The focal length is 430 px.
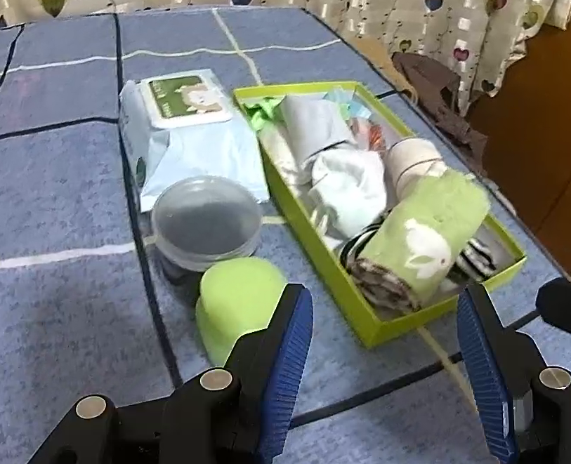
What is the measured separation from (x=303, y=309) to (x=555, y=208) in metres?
1.134

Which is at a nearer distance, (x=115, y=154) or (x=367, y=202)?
(x=367, y=202)

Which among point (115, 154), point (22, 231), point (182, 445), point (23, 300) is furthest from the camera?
point (115, 154)

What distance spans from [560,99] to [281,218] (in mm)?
932

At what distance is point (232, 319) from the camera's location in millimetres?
218

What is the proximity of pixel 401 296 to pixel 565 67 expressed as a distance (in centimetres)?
95.3

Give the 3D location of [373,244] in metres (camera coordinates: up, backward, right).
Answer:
(-0.009, -0.289, 0.059)

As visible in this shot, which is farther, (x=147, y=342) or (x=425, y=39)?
(x=425, y=39)

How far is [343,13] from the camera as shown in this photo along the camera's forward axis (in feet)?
2.658

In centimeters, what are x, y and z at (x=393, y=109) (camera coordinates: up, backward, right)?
(14.4, -48.2, 12.5)

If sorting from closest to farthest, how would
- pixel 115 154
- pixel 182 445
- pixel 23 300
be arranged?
pixel 182 445, pixel 23 300, pixel 115 154

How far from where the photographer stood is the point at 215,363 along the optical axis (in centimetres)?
23.9

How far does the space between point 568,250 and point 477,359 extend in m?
1.144

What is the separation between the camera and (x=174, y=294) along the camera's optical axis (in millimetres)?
289

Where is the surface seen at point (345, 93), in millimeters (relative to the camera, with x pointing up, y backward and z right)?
(158, -473, 66)

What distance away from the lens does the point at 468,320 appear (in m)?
0.101

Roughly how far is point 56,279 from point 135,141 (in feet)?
0.415

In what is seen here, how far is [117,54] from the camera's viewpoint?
0.502m

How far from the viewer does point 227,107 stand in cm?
32.4

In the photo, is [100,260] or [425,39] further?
[425,39]

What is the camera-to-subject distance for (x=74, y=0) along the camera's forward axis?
0.558 m

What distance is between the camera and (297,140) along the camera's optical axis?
0.353m

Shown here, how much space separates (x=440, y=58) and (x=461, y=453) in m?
1.009
